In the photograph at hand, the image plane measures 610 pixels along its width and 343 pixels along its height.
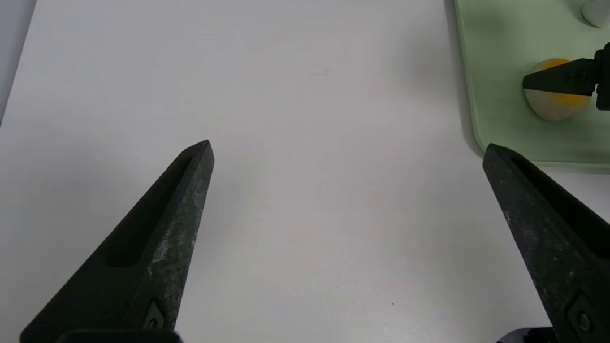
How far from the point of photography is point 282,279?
29.8 cm

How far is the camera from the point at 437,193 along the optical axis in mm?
330

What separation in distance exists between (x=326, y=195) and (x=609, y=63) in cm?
24.4

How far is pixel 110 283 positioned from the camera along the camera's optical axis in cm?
7.4

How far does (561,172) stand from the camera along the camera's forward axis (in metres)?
0.345

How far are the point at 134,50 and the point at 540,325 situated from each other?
1.450 ft

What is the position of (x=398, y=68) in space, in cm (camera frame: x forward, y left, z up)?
(36.7, -9.6, 10.5)

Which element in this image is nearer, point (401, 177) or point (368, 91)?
point (401, 177)

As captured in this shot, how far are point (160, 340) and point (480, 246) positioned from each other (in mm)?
316

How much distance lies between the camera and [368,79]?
0.360m

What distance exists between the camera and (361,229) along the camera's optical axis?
1.032ft

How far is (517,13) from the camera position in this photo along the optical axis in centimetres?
40.1

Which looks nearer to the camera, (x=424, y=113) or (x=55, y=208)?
(x=55, y=208)

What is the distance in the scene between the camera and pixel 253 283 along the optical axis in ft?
0.969

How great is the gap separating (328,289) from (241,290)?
0.229 ft

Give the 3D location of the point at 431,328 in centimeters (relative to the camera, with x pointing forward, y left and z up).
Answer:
(29.4, -10.4, -12.8)

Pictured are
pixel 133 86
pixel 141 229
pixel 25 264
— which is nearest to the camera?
pixel 141 229

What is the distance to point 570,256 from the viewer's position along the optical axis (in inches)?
3.02

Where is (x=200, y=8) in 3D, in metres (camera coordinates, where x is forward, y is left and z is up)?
(0.370, 0.106, 0.166)

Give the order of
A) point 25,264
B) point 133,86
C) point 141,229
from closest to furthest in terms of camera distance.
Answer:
1. point 141,229
2. point 25,264
3. point 133,86

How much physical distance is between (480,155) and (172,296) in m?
0.330

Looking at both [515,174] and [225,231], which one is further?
[225,231]

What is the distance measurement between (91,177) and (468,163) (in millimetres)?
336
